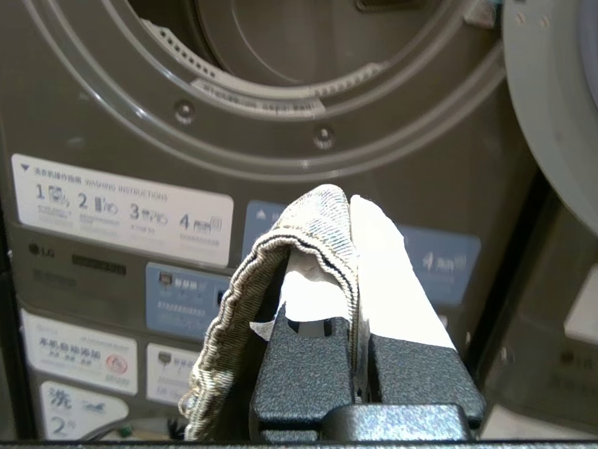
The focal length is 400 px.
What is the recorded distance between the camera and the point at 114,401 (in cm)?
63.6

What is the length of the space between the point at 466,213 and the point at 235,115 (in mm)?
295

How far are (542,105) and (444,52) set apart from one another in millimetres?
123

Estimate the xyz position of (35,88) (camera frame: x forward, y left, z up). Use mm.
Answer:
(462, 301, 155)

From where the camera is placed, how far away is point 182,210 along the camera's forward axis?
491 millimetres

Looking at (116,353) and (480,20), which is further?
(116,353)

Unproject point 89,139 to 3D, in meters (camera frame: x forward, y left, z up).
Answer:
(0.474, 0.246, 0.100)

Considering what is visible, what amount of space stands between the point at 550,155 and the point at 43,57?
53.4cm

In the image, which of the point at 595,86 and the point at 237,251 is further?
the point at 237,251

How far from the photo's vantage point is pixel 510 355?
0.536m

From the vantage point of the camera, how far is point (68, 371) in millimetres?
629

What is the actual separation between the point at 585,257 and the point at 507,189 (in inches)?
4.74

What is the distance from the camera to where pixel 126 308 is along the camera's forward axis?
55.9cm

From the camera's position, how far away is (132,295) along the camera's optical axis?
21.64 inches

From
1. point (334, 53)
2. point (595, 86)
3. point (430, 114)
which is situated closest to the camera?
point (595, 86)

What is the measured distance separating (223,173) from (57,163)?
20.8 centimetres

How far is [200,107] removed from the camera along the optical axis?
47.8 centimetres

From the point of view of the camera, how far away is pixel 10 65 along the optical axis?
457mm

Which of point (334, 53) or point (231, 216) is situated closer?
point (231, 216)

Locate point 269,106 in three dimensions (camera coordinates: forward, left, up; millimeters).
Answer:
(474, 35, 138)

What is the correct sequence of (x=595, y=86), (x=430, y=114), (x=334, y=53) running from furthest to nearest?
(x=334, y=53) → (x=430, y=114) → (x=595, y=86)

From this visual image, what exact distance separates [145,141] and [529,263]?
1.613 ft

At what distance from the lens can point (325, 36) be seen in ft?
3.348
